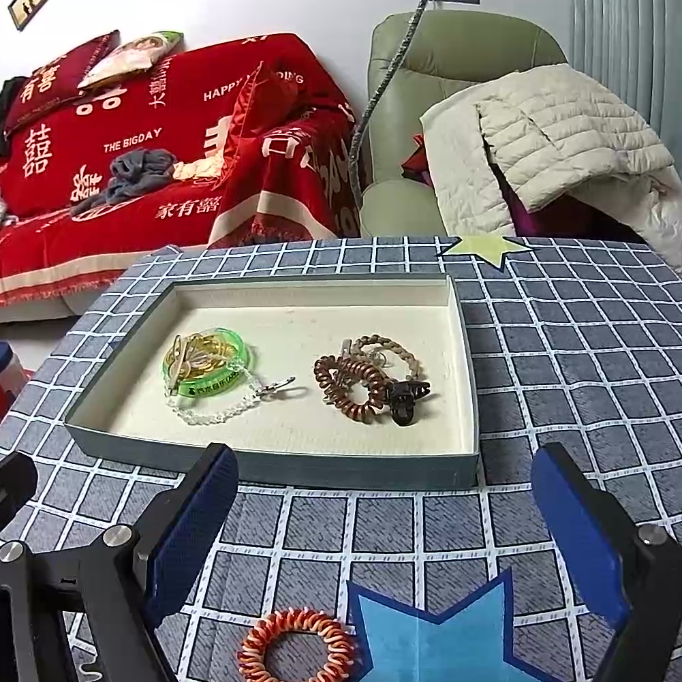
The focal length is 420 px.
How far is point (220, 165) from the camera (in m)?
1.305
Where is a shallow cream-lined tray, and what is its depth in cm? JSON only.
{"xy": [293, 319], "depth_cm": 39.1}
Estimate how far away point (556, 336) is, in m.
0.356
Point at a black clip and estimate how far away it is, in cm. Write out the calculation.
Position in the image: (403, 396)
Edge pixels: (408, 380), (408, 424)
Apparent size = 424 - 380 = 44 px
True size ≈ 3.1 cm
Distance = focal length × true size / apparent size = 420 × 3.1 / 44 = 29.6 cm
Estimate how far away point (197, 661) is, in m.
0.150
